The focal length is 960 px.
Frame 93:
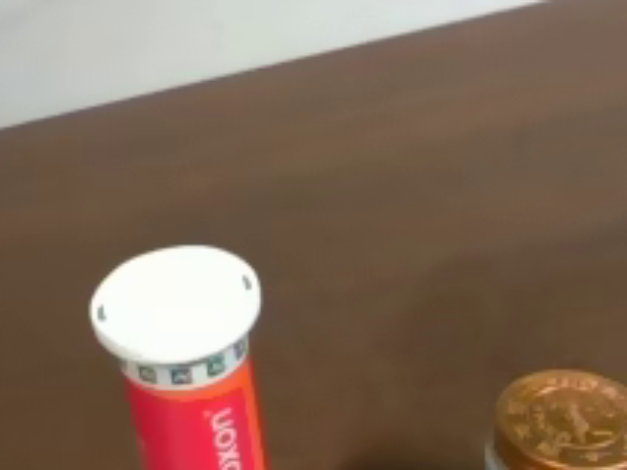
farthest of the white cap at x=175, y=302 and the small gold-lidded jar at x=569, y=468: the small gold-lidded jar
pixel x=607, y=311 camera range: 397 mm
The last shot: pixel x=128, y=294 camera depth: 183 mm
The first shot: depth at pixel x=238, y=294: 182 mm
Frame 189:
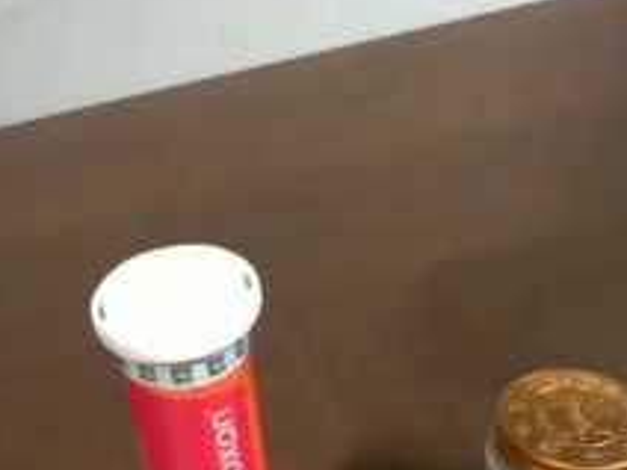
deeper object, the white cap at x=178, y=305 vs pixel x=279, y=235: pixel x=279, y=235
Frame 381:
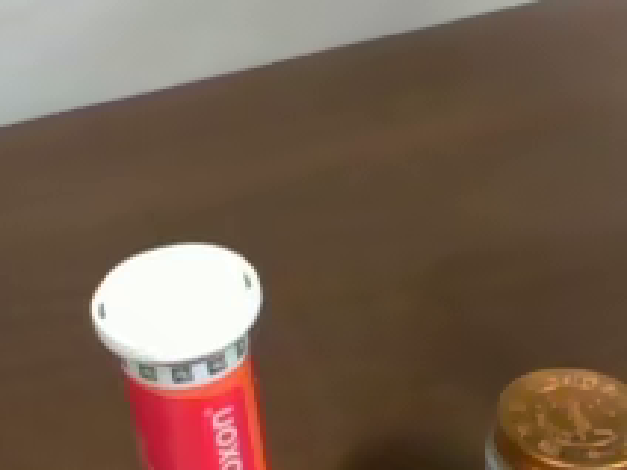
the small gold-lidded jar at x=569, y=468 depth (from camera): 259 mm
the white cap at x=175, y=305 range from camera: 179 mm
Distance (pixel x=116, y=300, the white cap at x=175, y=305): 12 mm
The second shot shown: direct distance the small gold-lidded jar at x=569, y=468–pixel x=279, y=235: 222 mm
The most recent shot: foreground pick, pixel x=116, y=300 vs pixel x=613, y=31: pixel x=116, y=300
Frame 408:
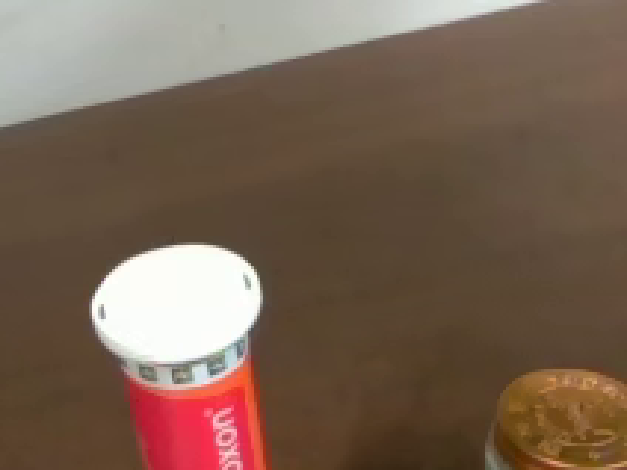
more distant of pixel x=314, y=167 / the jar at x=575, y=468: pixel x=314, y=167
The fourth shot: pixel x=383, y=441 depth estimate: 343 mm
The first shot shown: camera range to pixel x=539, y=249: 435 mm
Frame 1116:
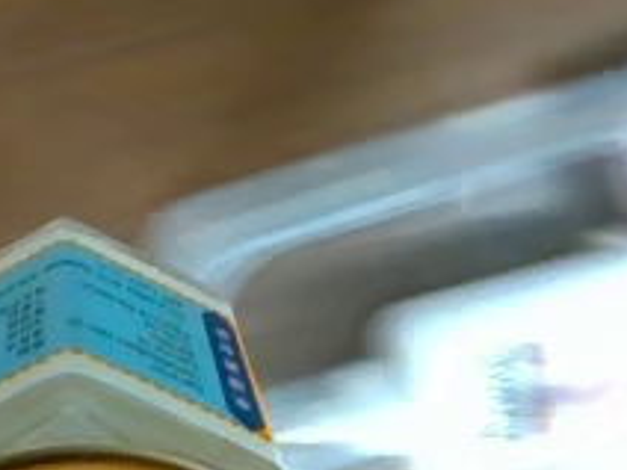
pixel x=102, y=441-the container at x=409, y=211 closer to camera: pixel x=102, y=441
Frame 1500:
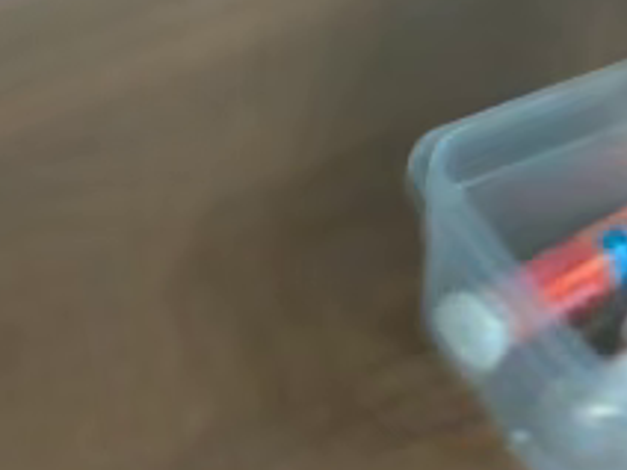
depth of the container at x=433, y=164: 380 mm
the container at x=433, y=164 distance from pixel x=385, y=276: 102 mm
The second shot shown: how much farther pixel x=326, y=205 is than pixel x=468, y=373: 110 mm
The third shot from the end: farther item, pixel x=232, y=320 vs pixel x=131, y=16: pixel x=131, y=16
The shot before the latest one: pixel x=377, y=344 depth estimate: 338 mm
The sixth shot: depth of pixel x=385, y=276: 470 mm
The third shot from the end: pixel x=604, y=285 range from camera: 410 mm
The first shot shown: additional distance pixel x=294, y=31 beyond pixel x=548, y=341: 245 mm
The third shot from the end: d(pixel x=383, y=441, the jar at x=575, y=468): 94 mm
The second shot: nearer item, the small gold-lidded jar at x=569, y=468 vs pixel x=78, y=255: the small gold-lidded jar at x=569, y=468
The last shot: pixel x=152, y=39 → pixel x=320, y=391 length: 264 mm
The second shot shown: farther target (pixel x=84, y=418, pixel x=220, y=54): pixel x=220, y=54
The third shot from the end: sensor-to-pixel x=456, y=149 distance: 515 mm
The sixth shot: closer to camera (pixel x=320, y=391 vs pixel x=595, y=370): pixel x=595, y=370
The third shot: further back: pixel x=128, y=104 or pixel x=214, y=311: pixel x=128, y=104
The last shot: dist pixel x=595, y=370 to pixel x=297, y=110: 251 mm
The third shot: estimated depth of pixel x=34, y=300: 427 mm
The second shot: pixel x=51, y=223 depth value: 487 mm
